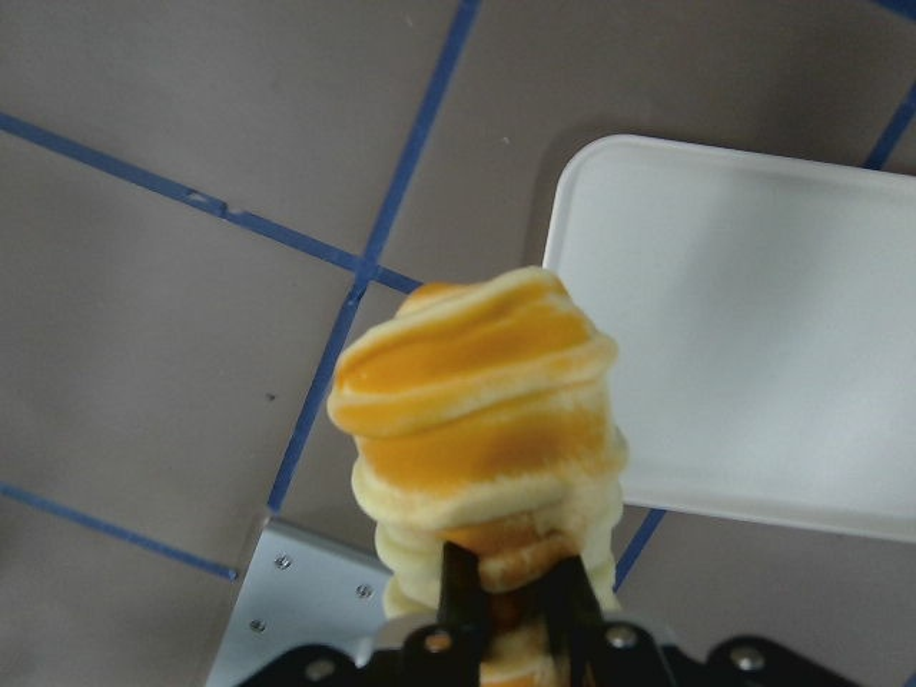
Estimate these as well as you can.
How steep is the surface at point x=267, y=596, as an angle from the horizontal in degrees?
2 degrees
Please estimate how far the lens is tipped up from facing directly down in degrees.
19 degrees
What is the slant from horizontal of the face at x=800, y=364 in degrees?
1 degree
